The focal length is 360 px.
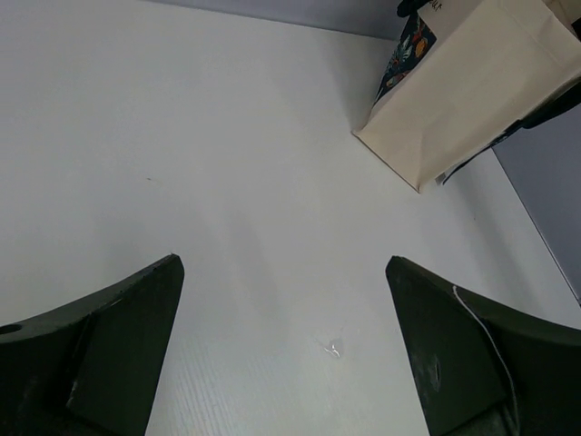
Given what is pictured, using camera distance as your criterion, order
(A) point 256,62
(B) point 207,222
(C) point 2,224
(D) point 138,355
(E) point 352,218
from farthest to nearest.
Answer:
(A) point 256,62 > (E) point 352,218 > (B) point 207,222 > (C) point 2,224 > (D) point 138,355

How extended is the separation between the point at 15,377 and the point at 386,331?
429 millimetres

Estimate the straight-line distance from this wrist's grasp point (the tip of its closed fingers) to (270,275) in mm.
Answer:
254

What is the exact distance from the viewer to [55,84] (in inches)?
14.77

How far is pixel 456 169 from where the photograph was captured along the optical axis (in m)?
0.63

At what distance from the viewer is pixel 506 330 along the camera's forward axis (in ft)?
0.24

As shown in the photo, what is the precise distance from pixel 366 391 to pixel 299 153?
1.016 ft

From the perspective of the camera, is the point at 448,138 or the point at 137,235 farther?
the point at 448,138

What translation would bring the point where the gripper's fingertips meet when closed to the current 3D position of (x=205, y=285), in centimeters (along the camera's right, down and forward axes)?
(-8.6, 4.7, 21.3)

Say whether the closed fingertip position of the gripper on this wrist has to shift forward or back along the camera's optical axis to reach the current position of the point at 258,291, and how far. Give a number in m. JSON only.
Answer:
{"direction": "forward", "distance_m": 0.236}

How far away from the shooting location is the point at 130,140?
0.39 metres

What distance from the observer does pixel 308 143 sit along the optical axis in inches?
20.00

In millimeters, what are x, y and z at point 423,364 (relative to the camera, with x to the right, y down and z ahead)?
(43, 47, 114)

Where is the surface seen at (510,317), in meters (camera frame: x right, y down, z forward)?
(0.053, 0.023, 0.084)

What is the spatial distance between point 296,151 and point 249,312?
9.17 inches

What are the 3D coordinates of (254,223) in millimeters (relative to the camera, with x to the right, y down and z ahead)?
(-44, 3, 416)

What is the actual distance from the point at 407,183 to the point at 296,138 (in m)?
0.20

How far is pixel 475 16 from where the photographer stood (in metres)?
0.41

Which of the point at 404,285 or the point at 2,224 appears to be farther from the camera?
the point at 2,224

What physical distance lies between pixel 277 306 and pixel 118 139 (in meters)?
0.25

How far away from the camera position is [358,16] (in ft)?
2.16

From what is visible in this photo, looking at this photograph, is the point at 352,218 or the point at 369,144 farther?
the point at 369,144

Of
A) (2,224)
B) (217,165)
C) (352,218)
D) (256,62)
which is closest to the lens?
(2,224)

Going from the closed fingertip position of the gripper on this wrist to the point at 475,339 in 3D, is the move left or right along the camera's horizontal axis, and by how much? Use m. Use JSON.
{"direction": "right", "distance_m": 0.045}

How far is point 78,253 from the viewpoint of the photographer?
1.053 ft

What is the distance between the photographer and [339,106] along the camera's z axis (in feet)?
1.88

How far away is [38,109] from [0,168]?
7.6 centimetres
